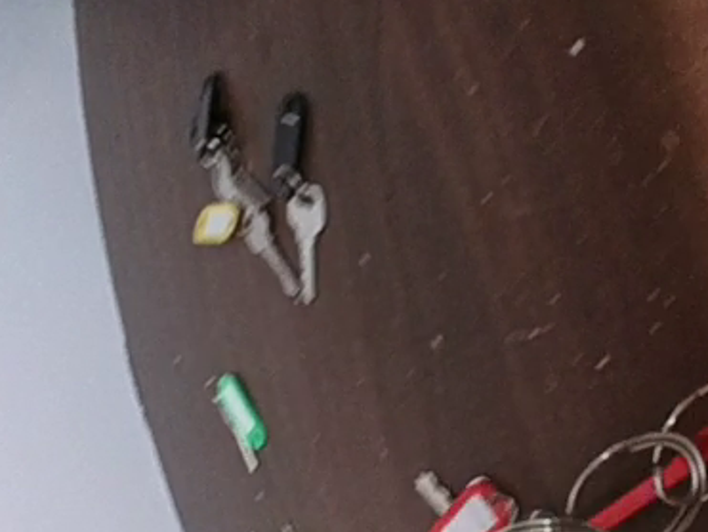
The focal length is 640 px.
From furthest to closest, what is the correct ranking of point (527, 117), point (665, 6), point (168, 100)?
point (168, 100) → point (527, 117) → point (665, 6)

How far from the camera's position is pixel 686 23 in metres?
0.139

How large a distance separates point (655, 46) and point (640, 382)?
3.70 inches

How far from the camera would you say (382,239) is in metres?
0.248

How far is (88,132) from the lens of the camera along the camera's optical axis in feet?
1.839

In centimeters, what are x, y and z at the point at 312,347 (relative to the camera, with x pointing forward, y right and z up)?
(30.2, -2.0, -3.9)

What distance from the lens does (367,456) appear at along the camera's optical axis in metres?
0.284

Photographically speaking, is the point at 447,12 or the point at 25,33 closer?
the point at 447,12

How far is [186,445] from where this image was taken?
48.5cm

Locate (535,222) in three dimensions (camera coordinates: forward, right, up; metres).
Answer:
(0.189, 0.055, 0.013)

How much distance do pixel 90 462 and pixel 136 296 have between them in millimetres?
165

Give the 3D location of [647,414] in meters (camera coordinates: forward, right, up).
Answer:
(0.167, 0.083, -0.043)

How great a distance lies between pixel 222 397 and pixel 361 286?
0.168m

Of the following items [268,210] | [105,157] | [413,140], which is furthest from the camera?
[105,157]

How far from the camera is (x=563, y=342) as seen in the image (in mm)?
188

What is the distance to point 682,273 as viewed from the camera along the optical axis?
0.152 metres

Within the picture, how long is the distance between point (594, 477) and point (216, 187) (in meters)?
0.254

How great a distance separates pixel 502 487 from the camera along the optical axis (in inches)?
8.63

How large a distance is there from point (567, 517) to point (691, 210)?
0.112 metres

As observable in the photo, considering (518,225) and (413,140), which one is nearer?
(518,225)

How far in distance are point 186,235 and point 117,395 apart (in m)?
0.237

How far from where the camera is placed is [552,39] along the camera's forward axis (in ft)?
0.563

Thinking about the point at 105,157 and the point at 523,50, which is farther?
the point at 105,157
